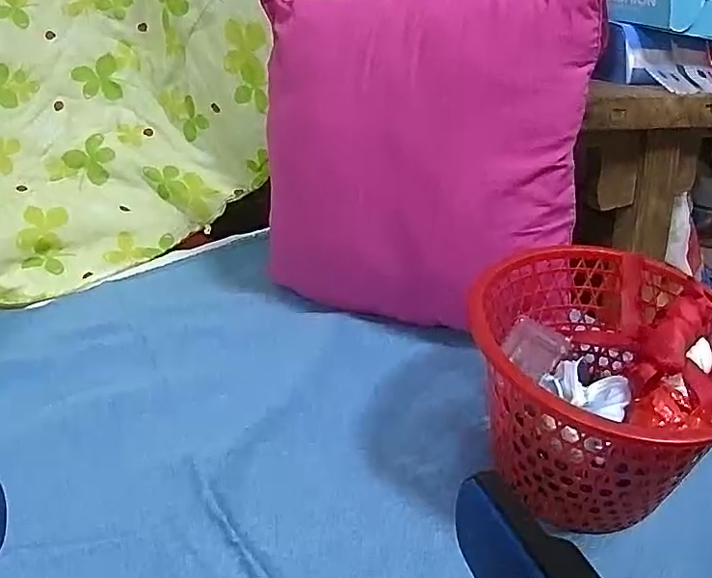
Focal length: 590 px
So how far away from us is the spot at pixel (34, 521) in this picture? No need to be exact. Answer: roughly 41 cm
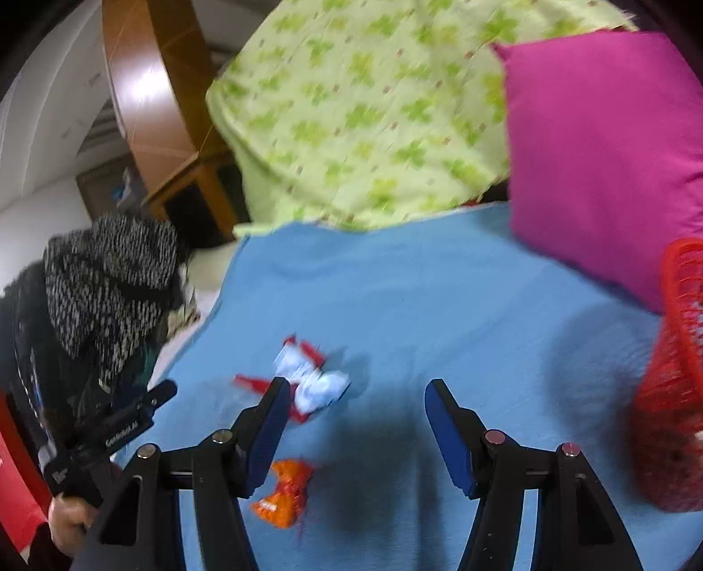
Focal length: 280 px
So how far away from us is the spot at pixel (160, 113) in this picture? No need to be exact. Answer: roughly 76 cm
